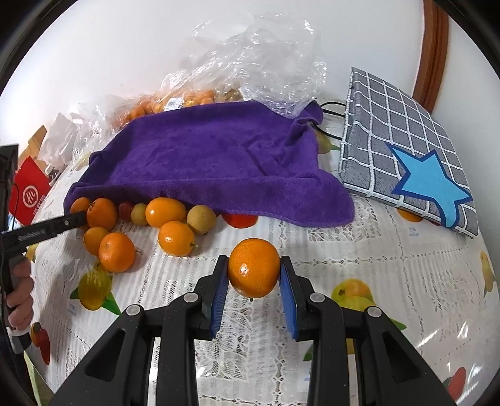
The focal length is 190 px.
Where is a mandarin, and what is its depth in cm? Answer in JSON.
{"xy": [254, 259], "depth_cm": 10.1}
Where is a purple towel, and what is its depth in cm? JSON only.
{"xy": [238, 158], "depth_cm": 23.5}
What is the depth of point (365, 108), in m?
0.238
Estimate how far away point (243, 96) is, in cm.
32.9
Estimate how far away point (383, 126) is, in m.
0.238
